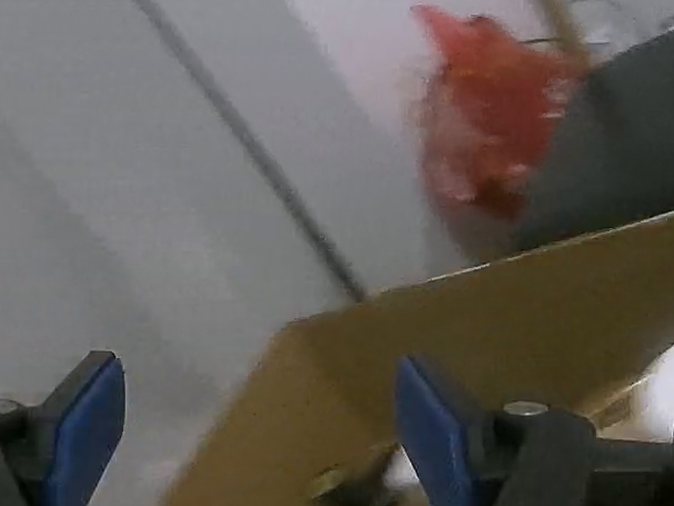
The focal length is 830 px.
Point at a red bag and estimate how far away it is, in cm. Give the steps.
Pixel: (492, 102)
Opposite edges: (428, 188), (506, 29)
Size in the image = sqrt((506 - 428)^2 + (188 - 29)^2) = 177 px
Physical size: about 28.3 cm
Distance = focal length * physical size / size in the image = 830 * 28.3 / 177 = 132.7 cm
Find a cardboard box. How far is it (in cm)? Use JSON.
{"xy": [566, 324], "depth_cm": 37.0}
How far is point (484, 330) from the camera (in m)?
0.402
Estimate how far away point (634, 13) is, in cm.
157.0
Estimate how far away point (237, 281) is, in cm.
148.8
